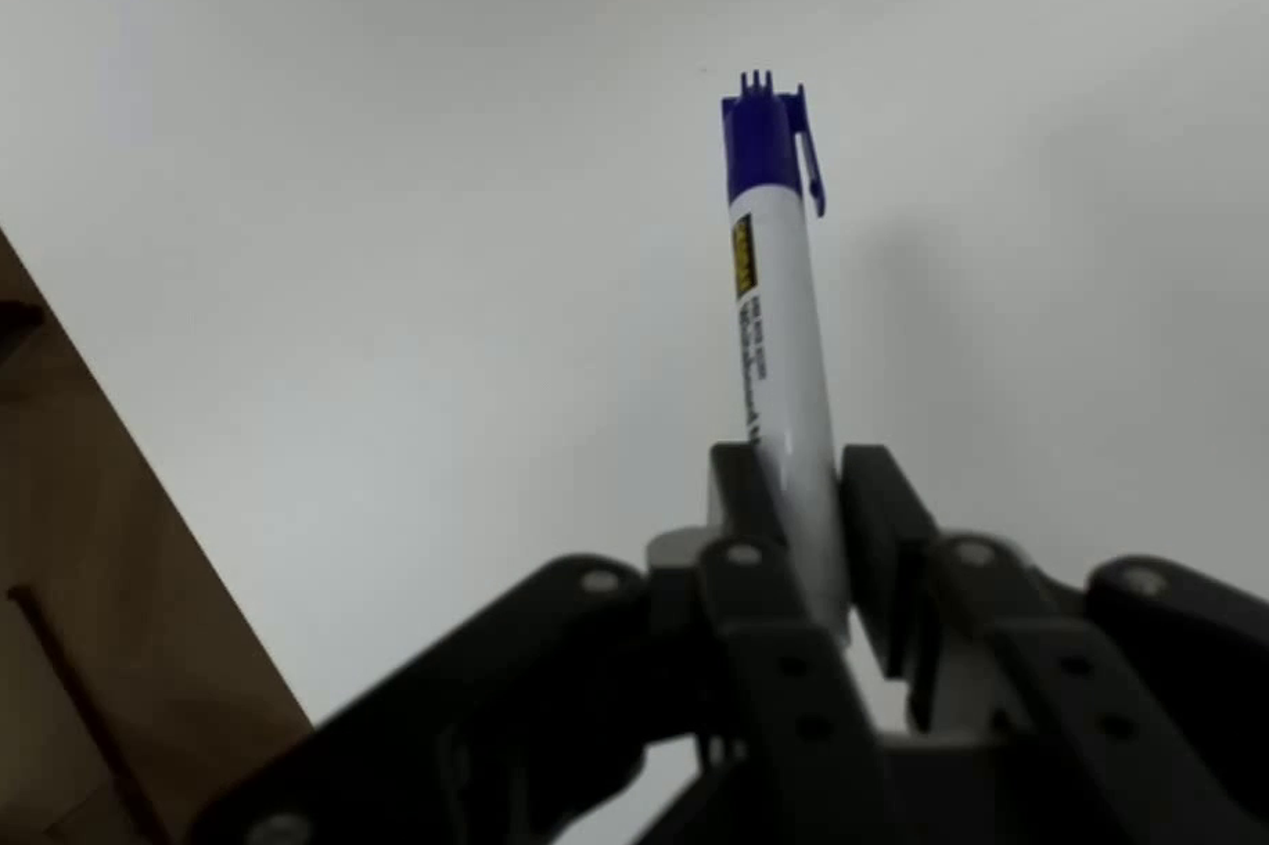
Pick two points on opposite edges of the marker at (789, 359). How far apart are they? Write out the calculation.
Real span ≈ 1.5 cm
Edge pixels: (740, 363), (823, 357)
Apparent span = √((823 − 740)² + (363 − 357)²) = 83 px
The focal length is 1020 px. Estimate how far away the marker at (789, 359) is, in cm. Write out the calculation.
Distance from the camera = focal length × real span / apparent span = 1020 × 1.5 / 83 = 18.4 cm
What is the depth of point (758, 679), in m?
0.096
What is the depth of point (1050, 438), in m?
0.307
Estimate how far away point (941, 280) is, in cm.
31.6
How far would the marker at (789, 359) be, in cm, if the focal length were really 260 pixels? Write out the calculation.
Distance from the camera = focal length × real span / apparent span = 260 × 1.5 / 83 = 4.7 cm
